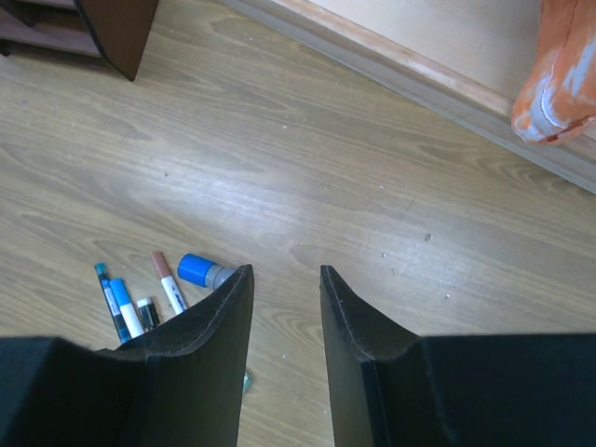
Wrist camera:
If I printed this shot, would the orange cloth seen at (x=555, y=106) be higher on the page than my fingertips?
Yes.

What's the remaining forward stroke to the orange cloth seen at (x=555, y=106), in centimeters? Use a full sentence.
Moving straight along its axis, the tool tip reaches the level of the orange cloth after 14 centimetres.

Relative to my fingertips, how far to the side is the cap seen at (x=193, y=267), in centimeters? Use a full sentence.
The left/right displacement of the cap seen at (x=193, y=267) relative to the tool tip is 10 centimetres left.

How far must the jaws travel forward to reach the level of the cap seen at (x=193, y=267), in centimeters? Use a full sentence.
In the pointing direction, the distance still to close between the jaws and the cap seen at (x=193, y=267) is 12 centimetres.

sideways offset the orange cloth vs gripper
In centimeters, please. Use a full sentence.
Measured left/right from the fingertips, the orange cloth sits 18 centimetres right.

